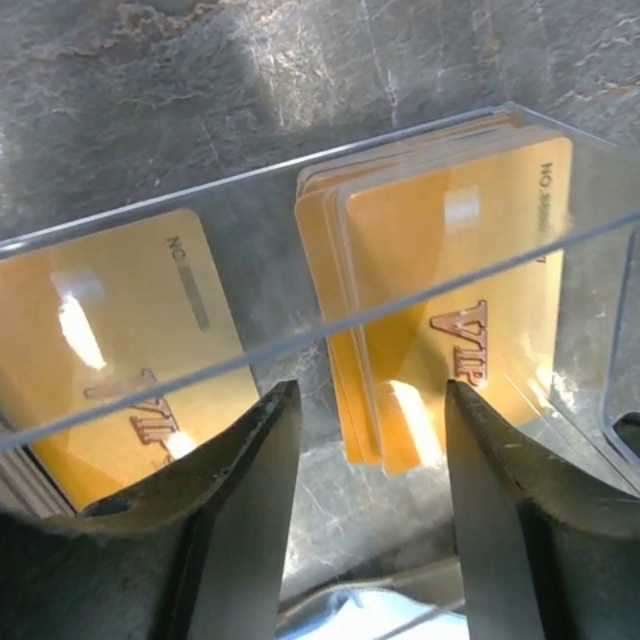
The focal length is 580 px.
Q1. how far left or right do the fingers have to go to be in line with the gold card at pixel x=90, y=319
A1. It comes to 6.2 centimeters left.

